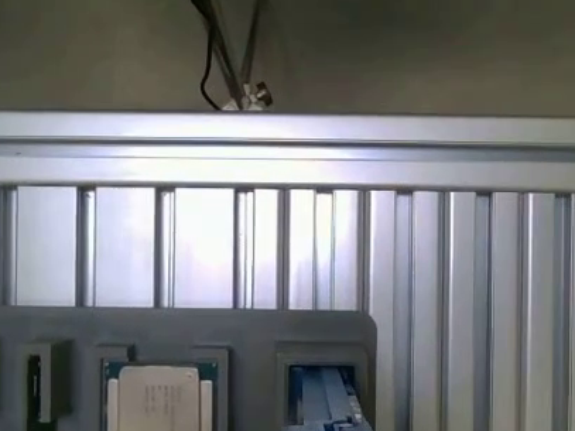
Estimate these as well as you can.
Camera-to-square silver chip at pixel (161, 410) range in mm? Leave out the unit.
248

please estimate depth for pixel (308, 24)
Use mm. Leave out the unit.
1173

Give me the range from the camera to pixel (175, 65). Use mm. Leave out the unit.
1164

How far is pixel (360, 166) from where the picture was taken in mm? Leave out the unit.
282

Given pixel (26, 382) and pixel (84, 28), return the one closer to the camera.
pixel (26, 382)

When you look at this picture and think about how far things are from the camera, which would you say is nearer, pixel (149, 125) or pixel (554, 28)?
pixel (149, 125)

